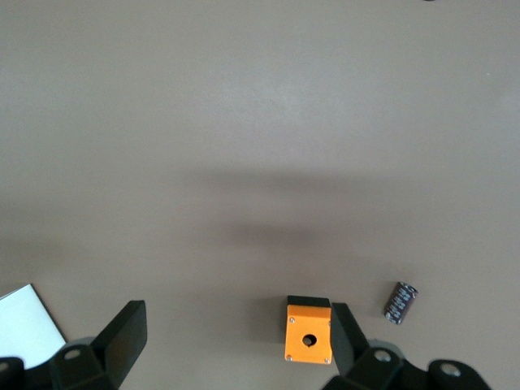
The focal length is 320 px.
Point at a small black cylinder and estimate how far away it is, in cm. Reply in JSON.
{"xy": [400, 301], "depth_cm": 49.9}
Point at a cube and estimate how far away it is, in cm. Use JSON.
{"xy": [308, 342], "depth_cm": 48.6}
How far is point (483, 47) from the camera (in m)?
0.43
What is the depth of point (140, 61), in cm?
46.9
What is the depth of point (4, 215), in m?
0.54
